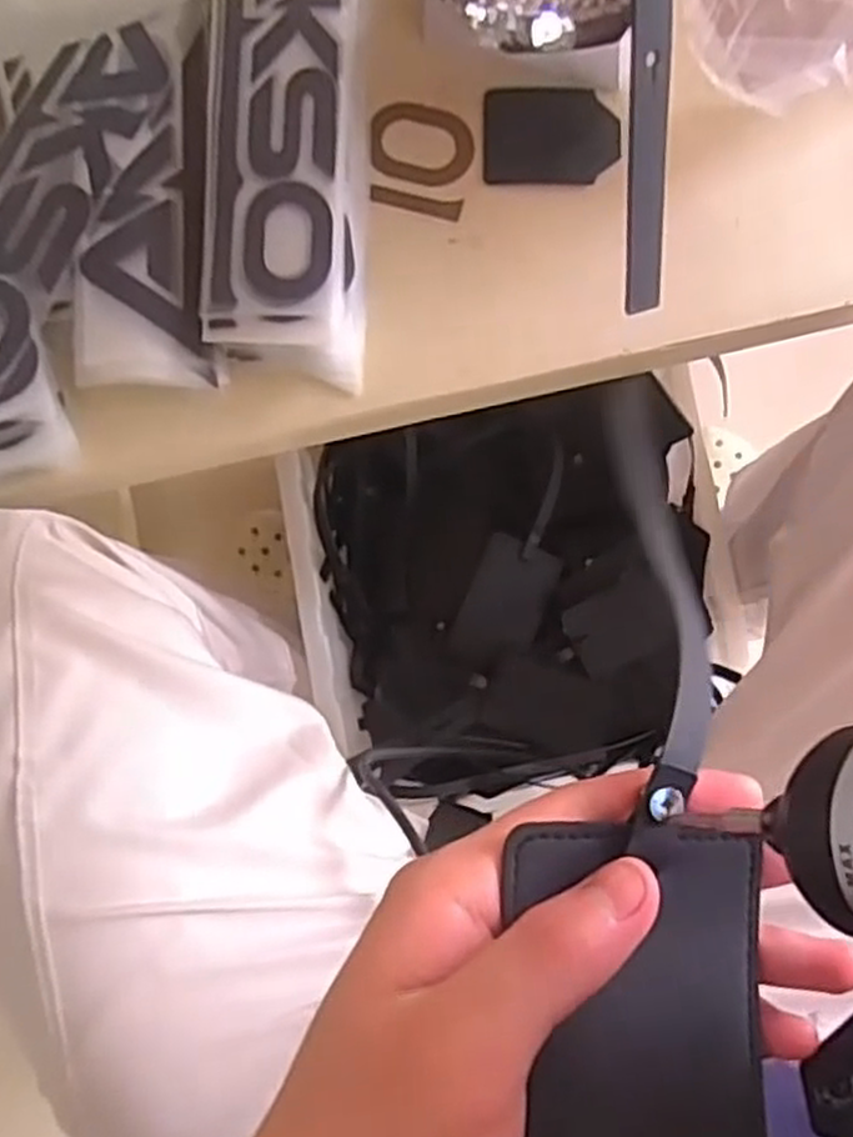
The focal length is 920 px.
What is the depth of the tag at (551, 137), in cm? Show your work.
Edge pixels: (482, 137), (621, 137)
Real size ~ 8.6 cm
Apparent size = 621 - 482 = 139 px
Distance = focal length * real size / apparent size = 920 * 8.6 / 139 = 56.9 cm
